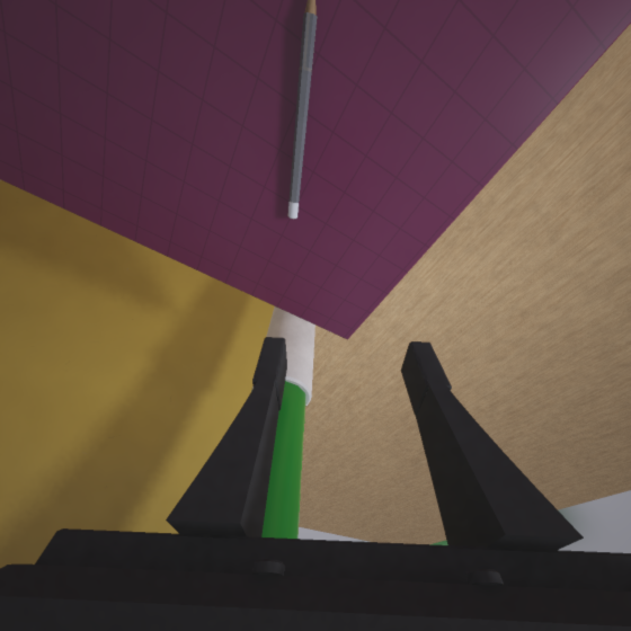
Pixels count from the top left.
**Question:** Tell me whether the jaws would still fall short of the spot at (237, 131) once pushed 8.8 centimeters along their axis. True or false?
**Answer:** true

**Question:** How far in front of the end effector tip, along its axis, is the pencil? Reply in plain English.
**Answer:** Looking down the gripper's axis, the fingertips are behind the pencil by 17.1 centimeters.

**Question:** Straight-line distance, gripper fingertips to the spot at (103, 49)? Reply in plain English.
**Answer:** The spot at (103, 49) is located 26.7 centimeters from the end effector's fingertips.

**Question:** How far is the spot at (299, 116) beyond where the jaws currently end, along the gripper axis? Reply in plain English.
**Answer:** The fingertips would draw even with the spot at (299, 116) after a forward move of 17.1 centimeters.

**Question:** How far do I shift left or right to line up with the pencil? Reply in plain English.
**Answer:** Laterally, the pencil lies away from the gripper tips by 2.6 centimeters to the left.

**Question:** Which way must you shift to be aligned with the spot at (299, 116): left or right? Reply in plain English.
**Answer:** To grasp the spot at (299, 116), the jaws have to slide left.

